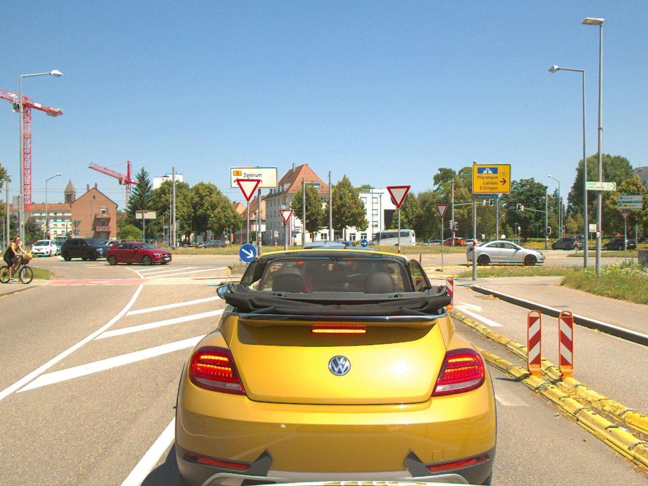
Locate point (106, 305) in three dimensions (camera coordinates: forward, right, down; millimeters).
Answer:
(16558, -5442, 1503)

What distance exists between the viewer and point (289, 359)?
3.35 meters

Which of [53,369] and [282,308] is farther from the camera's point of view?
[53,369]

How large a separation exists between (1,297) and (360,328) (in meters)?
19.7

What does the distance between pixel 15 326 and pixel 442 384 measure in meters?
11.7

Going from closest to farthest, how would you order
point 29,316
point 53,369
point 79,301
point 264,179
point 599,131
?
point 53,369 < point 29,316 < point 79,301 < point 599,131 < point 264,179

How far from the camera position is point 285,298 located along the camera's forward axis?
3.78 m

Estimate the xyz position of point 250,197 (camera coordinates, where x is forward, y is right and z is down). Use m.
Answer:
(21.41, -2.40, -1.41)

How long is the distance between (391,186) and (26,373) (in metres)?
15.2

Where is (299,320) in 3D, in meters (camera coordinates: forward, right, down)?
(3.38, -0.13, 0.38)

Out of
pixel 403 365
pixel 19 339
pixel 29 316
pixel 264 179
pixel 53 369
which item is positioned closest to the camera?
pixel 403 365

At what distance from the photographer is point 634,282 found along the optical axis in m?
17.3

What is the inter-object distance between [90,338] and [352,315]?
8213 millimetres

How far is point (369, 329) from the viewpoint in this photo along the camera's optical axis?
3.48 meters

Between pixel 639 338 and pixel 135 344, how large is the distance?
311 inches

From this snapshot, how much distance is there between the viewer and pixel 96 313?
14.8 meters

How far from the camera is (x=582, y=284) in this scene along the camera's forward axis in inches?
754

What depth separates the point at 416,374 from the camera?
10.9 feet

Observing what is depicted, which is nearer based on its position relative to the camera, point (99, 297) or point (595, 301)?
point (595, 301)

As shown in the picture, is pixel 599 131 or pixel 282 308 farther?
pixel 599 131

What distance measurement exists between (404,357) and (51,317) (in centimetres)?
1264

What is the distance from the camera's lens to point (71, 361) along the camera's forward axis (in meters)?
8.59

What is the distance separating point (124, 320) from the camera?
1319cm
